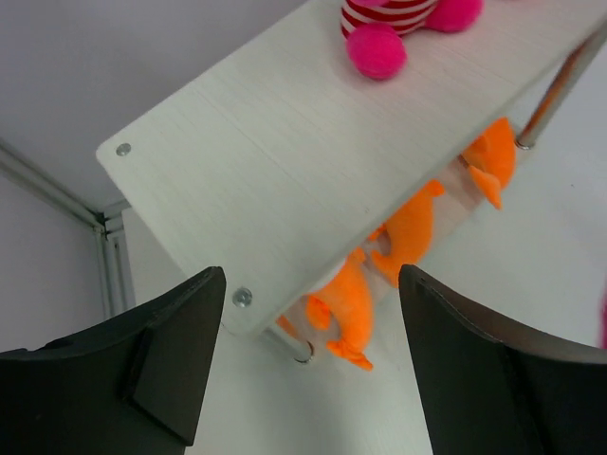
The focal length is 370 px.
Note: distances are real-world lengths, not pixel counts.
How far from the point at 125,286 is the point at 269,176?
49.0cm

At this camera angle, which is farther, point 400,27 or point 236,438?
point 236,438

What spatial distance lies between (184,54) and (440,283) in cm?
51.7

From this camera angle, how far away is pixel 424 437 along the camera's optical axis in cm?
47.6

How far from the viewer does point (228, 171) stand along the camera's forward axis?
0.267m

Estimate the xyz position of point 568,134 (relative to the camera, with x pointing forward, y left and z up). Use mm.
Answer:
(644, -458, 165)

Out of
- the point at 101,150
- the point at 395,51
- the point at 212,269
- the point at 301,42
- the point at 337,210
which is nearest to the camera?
the point at 212,269

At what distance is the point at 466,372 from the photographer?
8.4 centimetres

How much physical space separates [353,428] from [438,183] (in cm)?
36.0

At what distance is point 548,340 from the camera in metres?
0.074

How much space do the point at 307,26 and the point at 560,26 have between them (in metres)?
0.201

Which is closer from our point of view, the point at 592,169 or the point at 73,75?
the point at 73,75

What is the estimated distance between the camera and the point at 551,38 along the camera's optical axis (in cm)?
28.3

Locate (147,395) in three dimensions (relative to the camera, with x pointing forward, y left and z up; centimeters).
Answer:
(8.2, 3.6, -3.8)

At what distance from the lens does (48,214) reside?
0.597 meters

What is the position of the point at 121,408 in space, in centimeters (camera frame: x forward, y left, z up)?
(7.2, 3.7, -3.5)

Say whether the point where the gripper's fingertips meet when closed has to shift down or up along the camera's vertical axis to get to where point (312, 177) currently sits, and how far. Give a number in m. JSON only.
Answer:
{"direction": "up", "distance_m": 0.054}

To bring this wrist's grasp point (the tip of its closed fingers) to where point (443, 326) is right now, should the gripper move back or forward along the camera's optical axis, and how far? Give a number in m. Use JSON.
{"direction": "back", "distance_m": 0.051}

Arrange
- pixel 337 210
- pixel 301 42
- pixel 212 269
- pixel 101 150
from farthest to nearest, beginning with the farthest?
pixel 301 42, pixel 101 150, pixel 337 210, pixel 212 269

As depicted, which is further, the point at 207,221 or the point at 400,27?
the point at 400,27

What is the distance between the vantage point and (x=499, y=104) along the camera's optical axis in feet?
0.863

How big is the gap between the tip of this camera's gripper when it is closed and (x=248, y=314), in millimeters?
87

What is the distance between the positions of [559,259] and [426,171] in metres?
0.436

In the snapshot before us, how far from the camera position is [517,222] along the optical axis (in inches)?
23.06

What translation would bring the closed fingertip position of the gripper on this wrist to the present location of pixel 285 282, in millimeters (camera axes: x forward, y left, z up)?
(77, 15, -14)

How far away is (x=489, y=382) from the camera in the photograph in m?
0.072

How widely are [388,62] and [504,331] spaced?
0.236 meters
